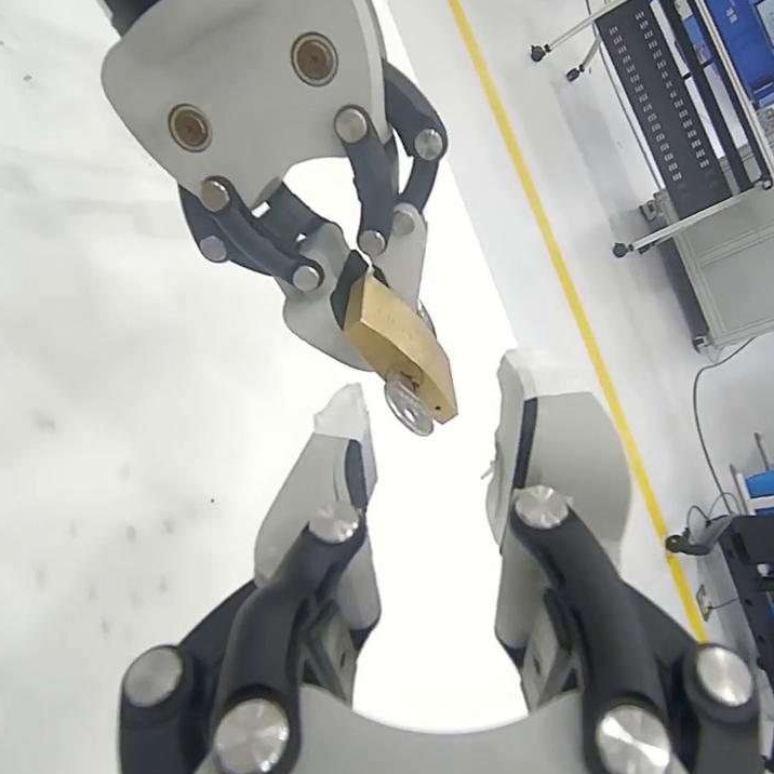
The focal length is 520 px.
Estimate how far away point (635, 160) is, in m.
3.398
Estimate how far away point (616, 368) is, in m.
2.336
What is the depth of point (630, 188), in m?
3.176
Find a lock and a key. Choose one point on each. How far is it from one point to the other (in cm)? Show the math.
Lock: at (397, 337), depth ≈ 16.0 cm
Key: at (409, 406), depth ≈ 17.8 cm
Gap across the image ≈ 2.2 cm
Depth gap = 17.8 - 16.0 = 1.8 cm
Distance = sqrt(gap across the image^2 + depth gap^2) = sqrt(2.2^2 + 1.8^2) = 2.8 cm
